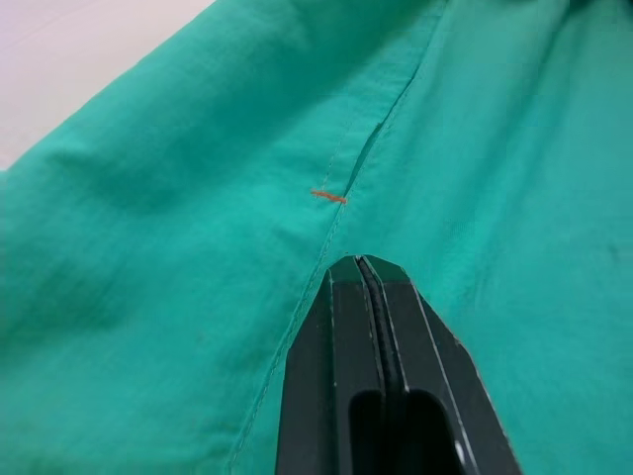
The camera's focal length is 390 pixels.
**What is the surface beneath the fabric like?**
It looks like a plain, pale surface, seen at the upper left.

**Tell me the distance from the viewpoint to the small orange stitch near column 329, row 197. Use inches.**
4.1

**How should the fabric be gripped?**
Gently pinch a loose fold

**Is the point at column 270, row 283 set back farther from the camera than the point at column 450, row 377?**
yes

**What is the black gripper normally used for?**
Grasping and holding things

